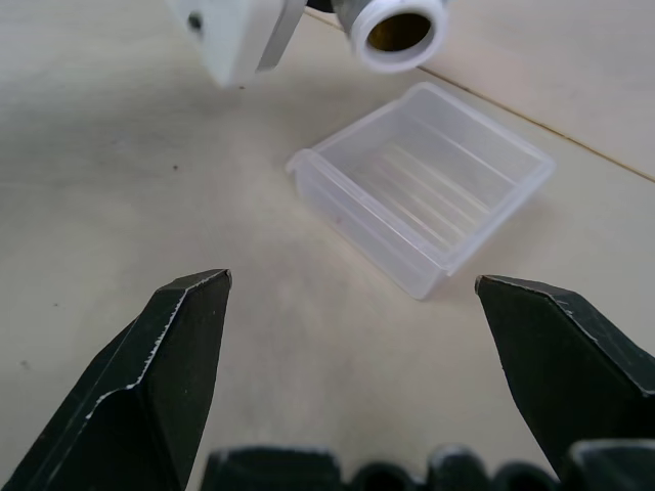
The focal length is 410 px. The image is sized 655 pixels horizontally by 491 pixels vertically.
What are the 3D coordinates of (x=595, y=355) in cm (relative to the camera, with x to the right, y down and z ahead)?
(4.4, 1.8, 6.4)

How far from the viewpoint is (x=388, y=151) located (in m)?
0.27

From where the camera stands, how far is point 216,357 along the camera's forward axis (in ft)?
0.29

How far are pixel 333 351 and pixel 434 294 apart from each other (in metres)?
0.06

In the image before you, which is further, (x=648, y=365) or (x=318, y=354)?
(x=318, y=354)

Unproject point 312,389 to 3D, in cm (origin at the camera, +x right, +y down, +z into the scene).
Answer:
(-0.4, 6.3, 17.3)

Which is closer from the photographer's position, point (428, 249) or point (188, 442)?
point (188, 442)

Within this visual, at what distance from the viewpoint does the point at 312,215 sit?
235 millimetres

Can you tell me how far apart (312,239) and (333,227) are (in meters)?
0.01

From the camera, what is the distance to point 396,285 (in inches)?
8.34

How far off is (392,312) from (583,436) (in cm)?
13.5

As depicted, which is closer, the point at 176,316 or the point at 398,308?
the point at 176,316

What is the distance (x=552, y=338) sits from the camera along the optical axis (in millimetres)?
73

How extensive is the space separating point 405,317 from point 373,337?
20 millimetres

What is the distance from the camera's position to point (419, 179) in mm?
255

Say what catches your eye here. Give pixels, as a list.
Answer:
- clear box [358,214]

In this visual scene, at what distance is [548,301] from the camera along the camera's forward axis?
75 mm

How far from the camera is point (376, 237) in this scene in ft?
0.71
